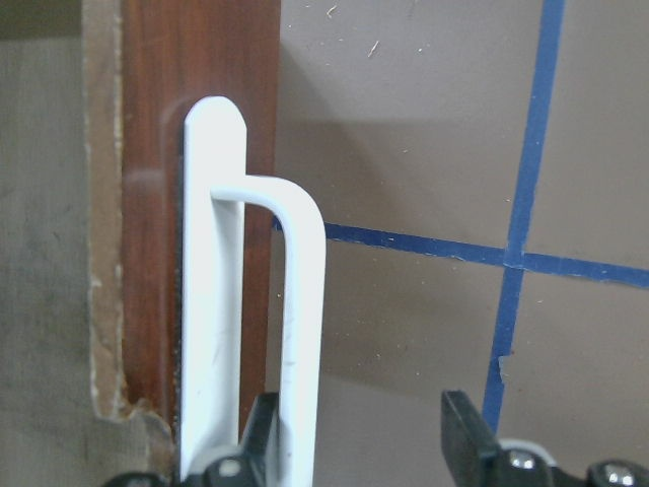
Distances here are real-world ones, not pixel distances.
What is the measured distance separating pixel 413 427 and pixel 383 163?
0.16m

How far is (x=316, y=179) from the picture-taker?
293mm

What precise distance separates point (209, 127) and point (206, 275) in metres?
0.04

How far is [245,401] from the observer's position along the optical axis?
0.561ft

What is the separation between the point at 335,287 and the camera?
0.970 feet

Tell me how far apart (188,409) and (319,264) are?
5.6 cm

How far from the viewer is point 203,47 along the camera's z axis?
0.13m

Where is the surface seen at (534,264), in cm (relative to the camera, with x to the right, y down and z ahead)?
(11.1, 1.0, 24.9)

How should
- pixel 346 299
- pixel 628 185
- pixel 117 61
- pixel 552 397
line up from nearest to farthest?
1. pixel 117 61
2. pixel 628 185
3. pixel 552 397
4. pixel 346 299

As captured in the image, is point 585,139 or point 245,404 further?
point 585,139

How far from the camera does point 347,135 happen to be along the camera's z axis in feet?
0.93

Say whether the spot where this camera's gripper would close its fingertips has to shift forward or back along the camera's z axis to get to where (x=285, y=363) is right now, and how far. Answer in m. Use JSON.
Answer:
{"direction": "back", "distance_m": 0.028}

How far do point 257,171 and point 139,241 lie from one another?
57 millimetres

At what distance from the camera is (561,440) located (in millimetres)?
253

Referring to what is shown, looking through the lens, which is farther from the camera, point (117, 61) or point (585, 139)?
point (585, 139)

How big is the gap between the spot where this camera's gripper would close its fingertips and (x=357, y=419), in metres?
0.15

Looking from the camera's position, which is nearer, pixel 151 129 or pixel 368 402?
pixel 151 129

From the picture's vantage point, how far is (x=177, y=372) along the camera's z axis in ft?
0.44

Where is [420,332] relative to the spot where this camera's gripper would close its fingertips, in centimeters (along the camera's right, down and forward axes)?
(4.3, -0.7, 11.7)

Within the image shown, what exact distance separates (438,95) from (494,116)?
0.03 metres

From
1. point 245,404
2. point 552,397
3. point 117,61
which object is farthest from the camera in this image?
point 552,397

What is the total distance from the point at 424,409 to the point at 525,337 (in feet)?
0.24

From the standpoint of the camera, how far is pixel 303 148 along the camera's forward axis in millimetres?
294

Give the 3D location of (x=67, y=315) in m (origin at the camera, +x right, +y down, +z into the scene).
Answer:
(-0.100, 0.027, 0.182)

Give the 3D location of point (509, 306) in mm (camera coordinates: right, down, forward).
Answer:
(100, 33, 256)

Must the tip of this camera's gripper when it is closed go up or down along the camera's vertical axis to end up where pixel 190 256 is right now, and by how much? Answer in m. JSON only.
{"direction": "up", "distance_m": 0.055}

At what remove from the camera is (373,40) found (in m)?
0.27
